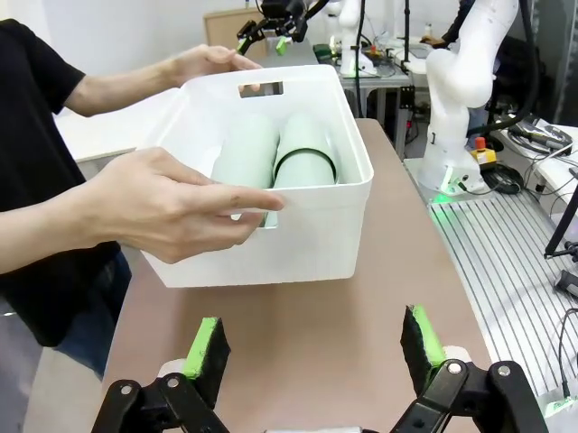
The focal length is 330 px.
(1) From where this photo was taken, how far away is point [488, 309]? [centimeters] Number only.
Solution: 61.9
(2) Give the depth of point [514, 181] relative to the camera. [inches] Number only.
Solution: 36.4
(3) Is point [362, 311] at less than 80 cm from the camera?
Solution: Yes.
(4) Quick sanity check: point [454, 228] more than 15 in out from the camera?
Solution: Yes.
